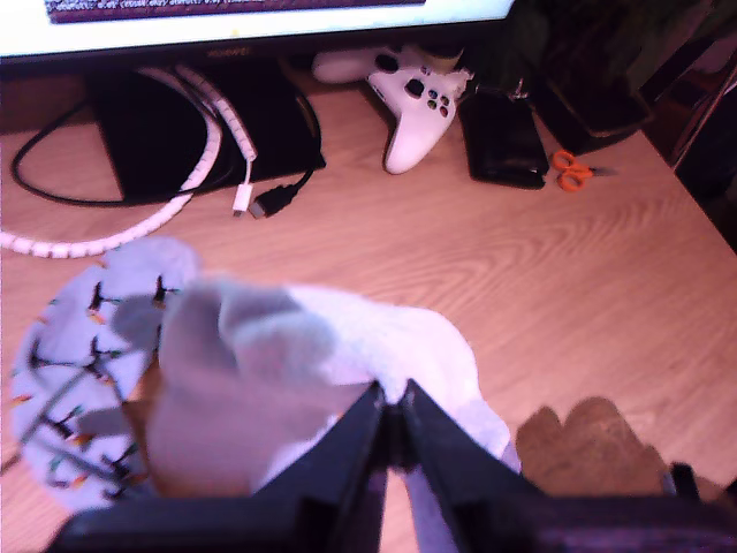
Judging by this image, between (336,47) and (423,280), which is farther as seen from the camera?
(423,280)

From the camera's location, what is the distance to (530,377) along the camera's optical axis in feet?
1.552

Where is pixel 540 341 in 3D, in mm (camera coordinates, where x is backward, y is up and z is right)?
(-494, -56, 155)

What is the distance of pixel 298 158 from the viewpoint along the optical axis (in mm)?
489

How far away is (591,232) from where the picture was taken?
1.898ft

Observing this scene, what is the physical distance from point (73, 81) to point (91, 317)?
0.741 ft

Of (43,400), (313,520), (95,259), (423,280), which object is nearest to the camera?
(313,520)

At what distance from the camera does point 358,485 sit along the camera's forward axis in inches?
3.41

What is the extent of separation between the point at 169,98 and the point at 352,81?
0.184 meters

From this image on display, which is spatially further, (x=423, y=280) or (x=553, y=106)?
(x=553, y=106)

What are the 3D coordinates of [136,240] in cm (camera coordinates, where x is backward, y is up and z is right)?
(-40.1, 3.3, -18.4)

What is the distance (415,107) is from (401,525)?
1.221 ft

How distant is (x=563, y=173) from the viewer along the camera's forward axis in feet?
1.966

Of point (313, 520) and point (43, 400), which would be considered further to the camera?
point (43, 400)

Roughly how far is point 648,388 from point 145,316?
1.506 feet

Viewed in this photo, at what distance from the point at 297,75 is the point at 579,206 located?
1.118 feet

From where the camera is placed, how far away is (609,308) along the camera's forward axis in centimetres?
53.9

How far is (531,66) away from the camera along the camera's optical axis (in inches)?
22.60

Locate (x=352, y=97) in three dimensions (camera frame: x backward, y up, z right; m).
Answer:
(-0.556, 0.198, -0.025)

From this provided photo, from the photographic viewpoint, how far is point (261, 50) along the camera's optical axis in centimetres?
39.6

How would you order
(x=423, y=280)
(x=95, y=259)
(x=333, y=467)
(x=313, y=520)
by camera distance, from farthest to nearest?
(x=423, y=280) > (x=95, y=259) > (x=333, y=467) > (x=313, y=520)

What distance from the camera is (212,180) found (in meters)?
0.451

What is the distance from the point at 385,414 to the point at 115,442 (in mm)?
275
